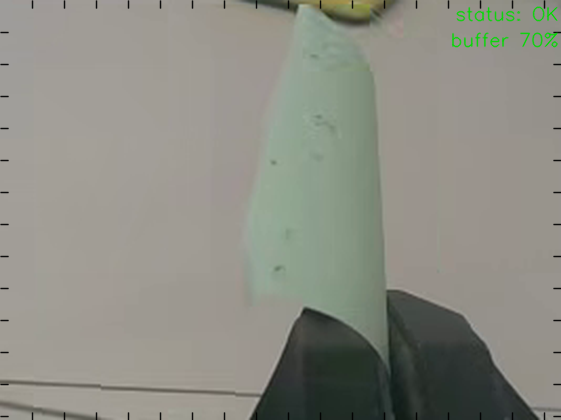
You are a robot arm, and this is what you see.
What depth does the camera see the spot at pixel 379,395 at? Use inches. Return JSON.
{"estimate_in": 3}
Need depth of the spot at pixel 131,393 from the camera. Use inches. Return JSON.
{"estimate_in": 11}
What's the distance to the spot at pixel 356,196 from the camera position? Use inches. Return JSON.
{"estimate_in": 4}
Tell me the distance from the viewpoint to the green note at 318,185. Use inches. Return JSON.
{"estimate_in": 4}
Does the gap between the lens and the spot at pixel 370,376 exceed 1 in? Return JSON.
{"estimate": true}
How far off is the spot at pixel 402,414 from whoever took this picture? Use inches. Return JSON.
{"estimate_in": 3}
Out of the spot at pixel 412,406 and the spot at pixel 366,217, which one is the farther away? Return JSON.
{"estimate": "spot at pixel 366,217"}
